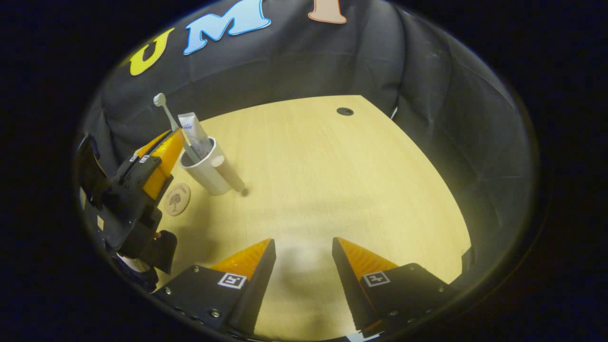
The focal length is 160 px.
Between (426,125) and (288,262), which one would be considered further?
(426,125)

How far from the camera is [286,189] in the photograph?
274 mm

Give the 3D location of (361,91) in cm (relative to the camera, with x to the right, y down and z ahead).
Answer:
(24.5, -40.7, 53.3)

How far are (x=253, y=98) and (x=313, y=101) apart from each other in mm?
224

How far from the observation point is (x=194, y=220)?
233mm

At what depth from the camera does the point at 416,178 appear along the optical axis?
27.3cm

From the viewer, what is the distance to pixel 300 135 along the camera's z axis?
1.196 feet

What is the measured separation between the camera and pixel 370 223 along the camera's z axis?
0.23 m

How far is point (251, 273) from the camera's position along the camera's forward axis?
0.08m

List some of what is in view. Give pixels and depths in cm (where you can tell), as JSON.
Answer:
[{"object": "toothbrush", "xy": [166, 110]}, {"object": "toothpaste tube", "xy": [194, 135], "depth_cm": 18.9}, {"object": "white cup", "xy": [208, 173], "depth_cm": 21.0}, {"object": "light wooden table", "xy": [332, 181], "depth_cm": 28.1}, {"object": "round brown coaster", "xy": [176, 199], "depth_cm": 25.6}]

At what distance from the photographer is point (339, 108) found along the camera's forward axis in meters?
0.45

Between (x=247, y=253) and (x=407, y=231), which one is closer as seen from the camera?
(x=247, y=253)

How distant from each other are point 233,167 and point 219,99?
1.222ft

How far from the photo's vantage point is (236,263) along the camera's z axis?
8.9 centimetres

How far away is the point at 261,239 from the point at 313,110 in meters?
0.42

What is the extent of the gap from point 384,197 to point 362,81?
1.803ft

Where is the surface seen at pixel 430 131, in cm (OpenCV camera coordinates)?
(47.7, -18.6, 40.7)

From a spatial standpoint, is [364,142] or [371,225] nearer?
[371,225]
